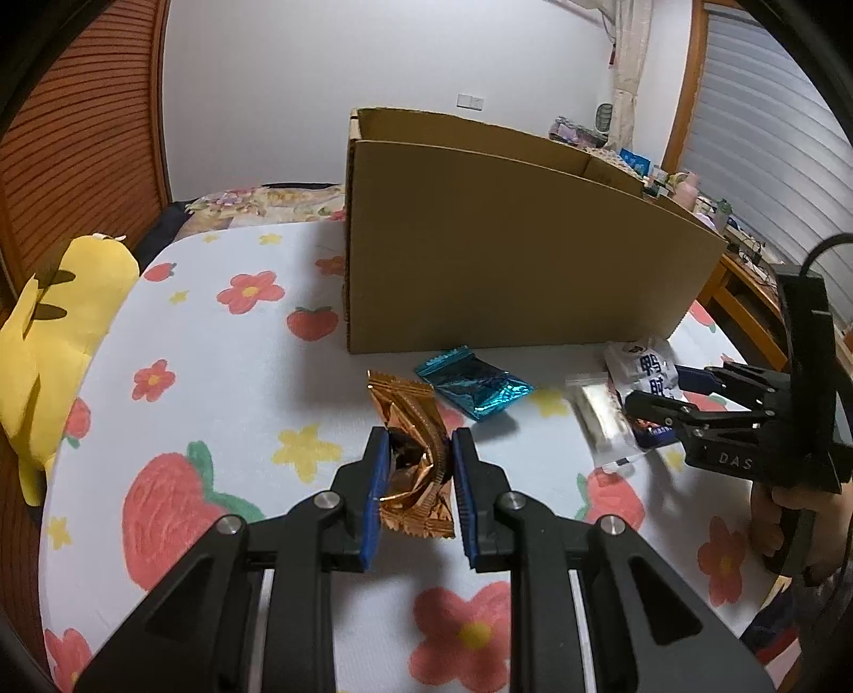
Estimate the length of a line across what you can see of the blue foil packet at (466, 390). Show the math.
True span: about 2.9 cm
Edge pixels: (457, 407), (484, 362)
Span in pixels = sqrt((484 - 457)^2 + (407 - 362)^2) = 52 px
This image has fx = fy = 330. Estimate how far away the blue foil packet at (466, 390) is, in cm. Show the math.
Distance = focal length * true span / span in pixels = 330 * 2.9 / 52 = 18.4 cm
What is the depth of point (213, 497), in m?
0.116
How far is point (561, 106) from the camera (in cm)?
162.8
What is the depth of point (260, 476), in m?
0.129
